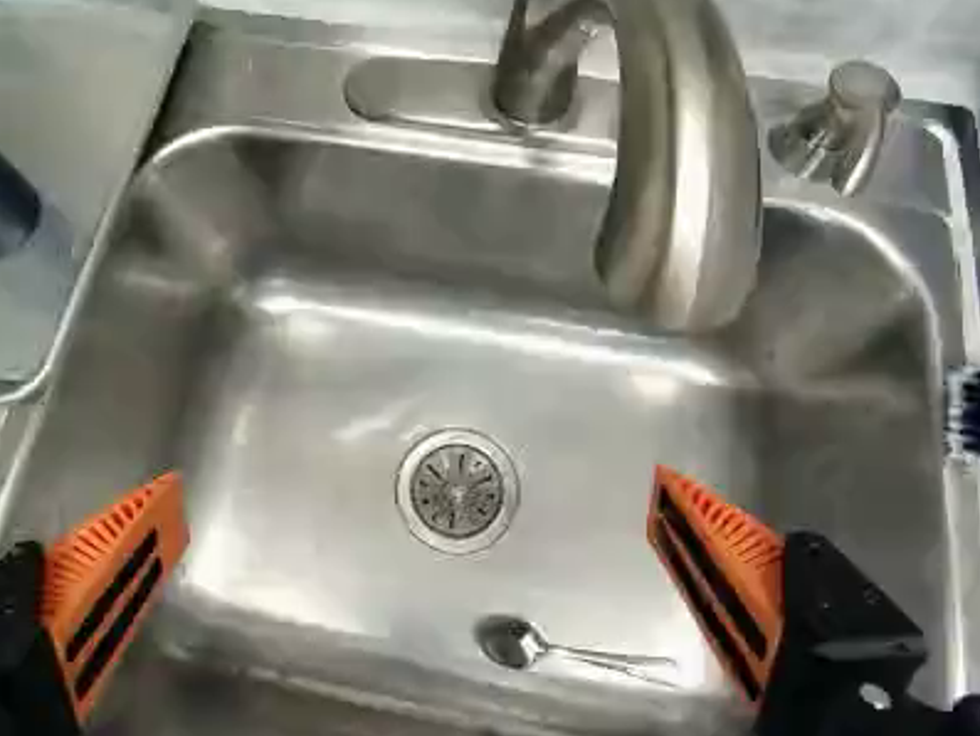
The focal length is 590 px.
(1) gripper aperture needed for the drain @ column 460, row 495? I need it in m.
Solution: Just about 0.112 m.
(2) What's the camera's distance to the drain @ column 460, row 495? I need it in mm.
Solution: I'd estimate 547 mm.
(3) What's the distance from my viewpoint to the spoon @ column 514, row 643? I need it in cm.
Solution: Depth: 50.2 cm.
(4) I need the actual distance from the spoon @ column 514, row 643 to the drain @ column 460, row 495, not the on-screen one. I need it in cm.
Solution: It comes to 13.1 cm.
